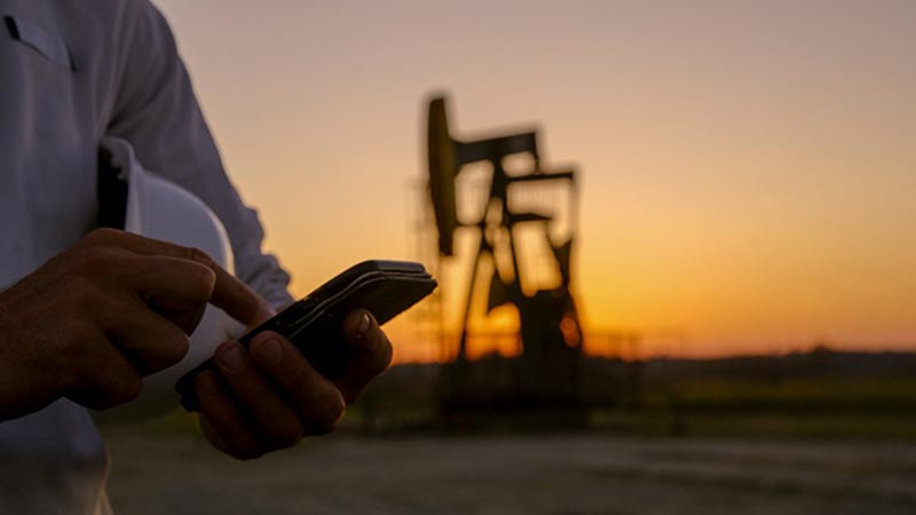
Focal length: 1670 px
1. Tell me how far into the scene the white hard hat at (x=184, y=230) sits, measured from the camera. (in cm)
Roughly 109.3 cm from the viewpoint.
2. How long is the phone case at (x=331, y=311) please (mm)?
Looks like 149 mm.
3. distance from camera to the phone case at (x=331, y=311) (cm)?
Its depth is about 90.7 cm.
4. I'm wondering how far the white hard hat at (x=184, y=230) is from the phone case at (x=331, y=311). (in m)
It comes to 0.221 m.
